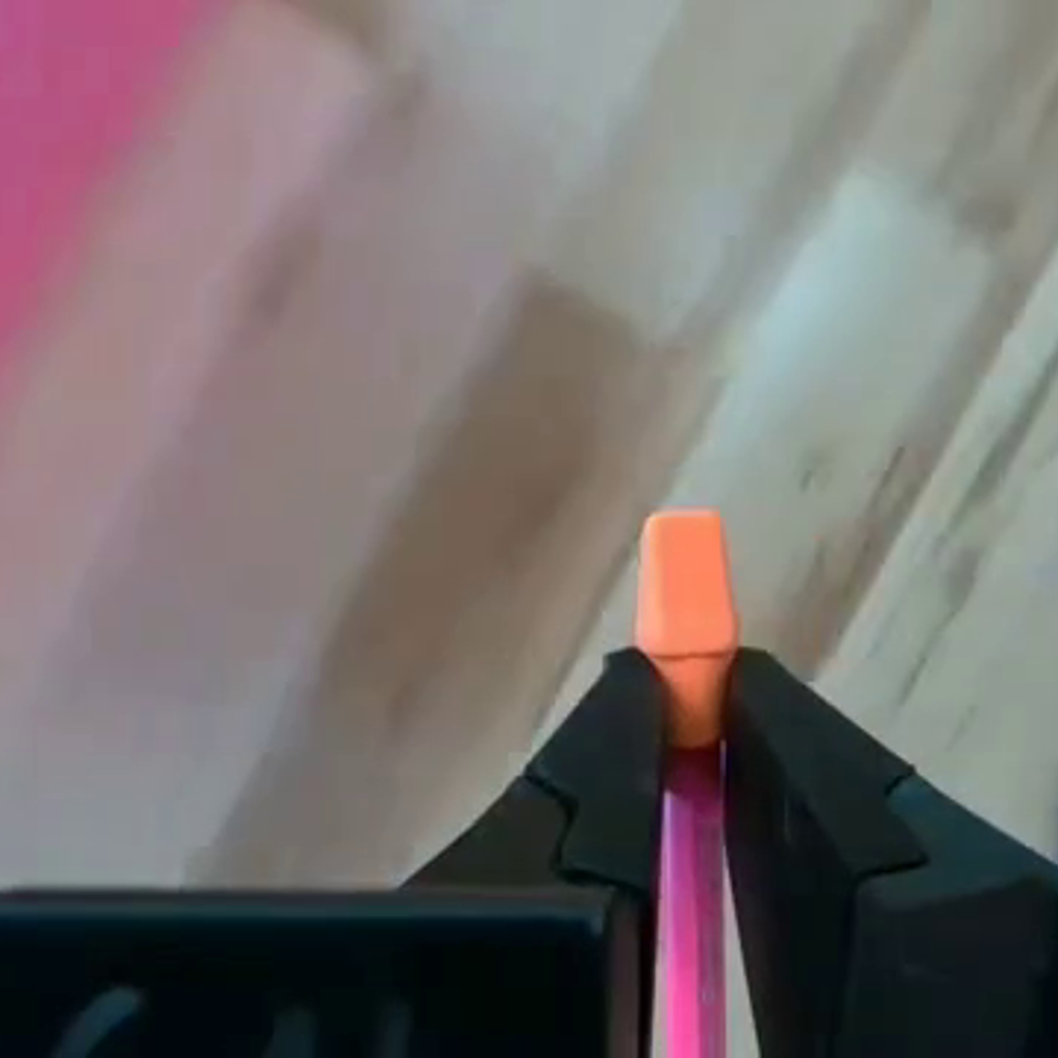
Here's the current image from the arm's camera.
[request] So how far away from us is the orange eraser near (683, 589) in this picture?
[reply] About 10.5cm from the camera.
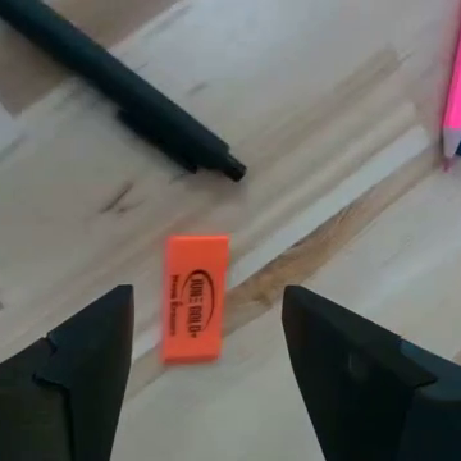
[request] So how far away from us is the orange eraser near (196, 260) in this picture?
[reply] About 13.8cm from the camera.
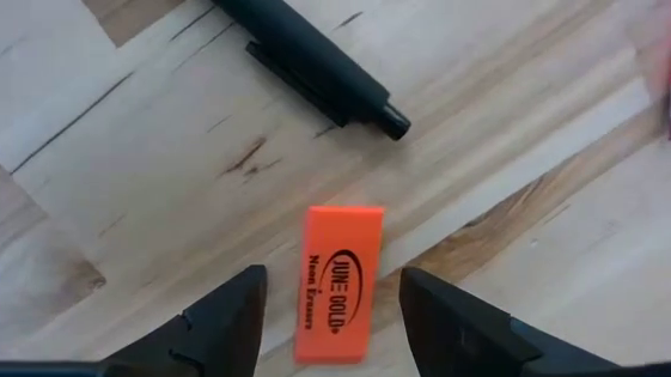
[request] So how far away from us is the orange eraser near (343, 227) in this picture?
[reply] About 9.8cm from the camera.
